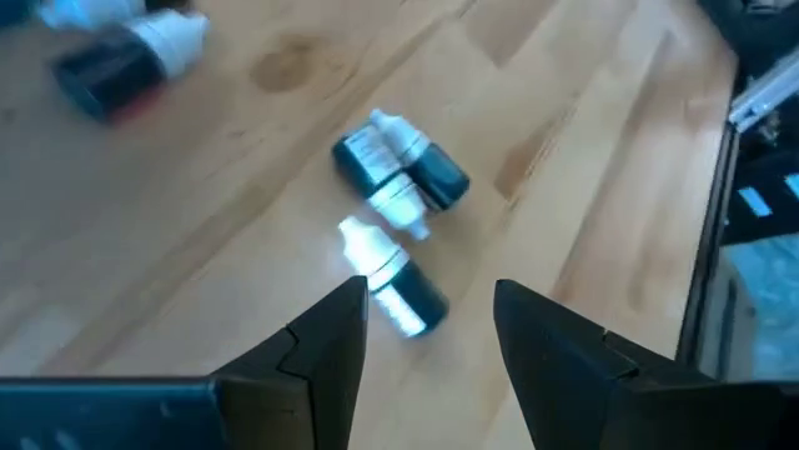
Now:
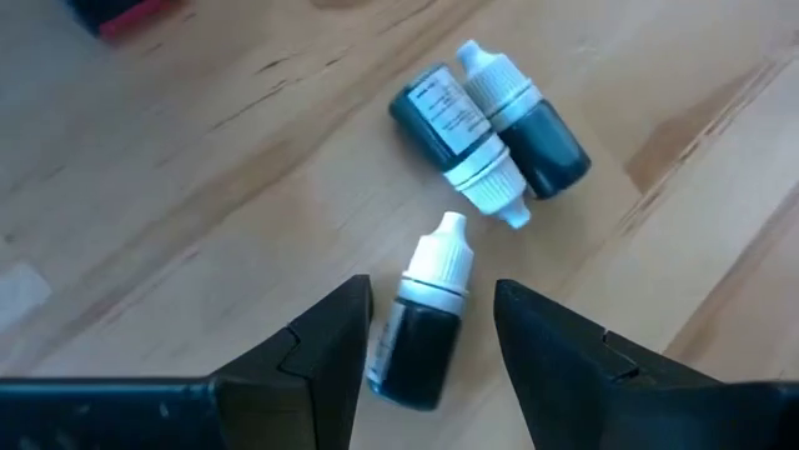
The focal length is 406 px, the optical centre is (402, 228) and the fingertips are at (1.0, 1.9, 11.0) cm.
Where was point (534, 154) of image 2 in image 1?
[434, 179]
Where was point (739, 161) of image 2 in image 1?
[563, 172]
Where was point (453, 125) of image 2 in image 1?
[376, 163]
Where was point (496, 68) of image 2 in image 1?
[397, 125]
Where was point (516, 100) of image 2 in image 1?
[415, 145]
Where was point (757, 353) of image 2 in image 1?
[601, 299]
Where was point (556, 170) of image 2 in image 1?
[449, 188]
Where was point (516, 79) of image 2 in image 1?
[411, 131]
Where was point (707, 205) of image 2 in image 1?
[550, 202]
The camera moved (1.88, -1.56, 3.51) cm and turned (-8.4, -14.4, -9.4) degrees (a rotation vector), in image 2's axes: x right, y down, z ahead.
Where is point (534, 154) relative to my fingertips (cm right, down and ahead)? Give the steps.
In image 1: (434, 179)
Lens distortion: small
Without the rotation = (434, 179) rotated by (8.4, 14.4, 9.4) degrees = (557, 128)
Disparity in y = 128 - 154 = -26 px
Pixels from centre = 128 - 228 = -100 px
Depth = (focal length · move down - pixels from centre · move ahead) / disparity = (406 · (-1.56) - (-100) · 3.51) / (-26) = (-633.36 - (-351)) / (-26) = -282.36 / (-26) = 10.9 cm
Right of the camera = (x - centre x) · depth / focal length = (534 - 402) · 10.9 / 406 = 3.5 cm
Down from the camera = (y - centre y) · depth / focal length = (154 - 228) · 10.9 / 406 = -2.0 cm
From the fingertips = (right, down, depth) - fingertips = (3.5, -2.0, 10.9) - (1.0, 1.9, 11.0) = (2.5, -3.9, -0.1) cm
Would closing now pinch that exact spot? no
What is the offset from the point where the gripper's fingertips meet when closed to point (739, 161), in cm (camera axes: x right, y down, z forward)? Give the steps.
In image 1: (563, 172)
Lens distortion: small
Without the rotation = (563, 172) rotated by (8.4, 14.4, 9.4) degrees = (719, 138)
Disparity in y = 138 - 161 = -23 px
Pixels from centre = 138 - 228 = -90 px
Depth = (focal length · move down - pixels from centre · move ahead) / disparity = (406 · (-1.56) - (-90) · 3.51) / (-23) = (-633.36 - (-315.9)) / (-23) = -317.46 / (-23) = 13.8 cm
Right of the camera = (x - centre x) · depth / focal length = (739 - 402) · 13.8 / 406 = 11.5 cm
Down from the camera = (y - centre y) · depth / focal length = (161 - 228) · 13.8 / 406 = -2.3 cm
From the fingertips = (right, down, depth) - fingertips = (11.5, -2.3, 13.8) - (1.0, 1.9, 11.0) = (10.5, -4.2, 2.8) cm
Would closing now pinch that exact spot? no
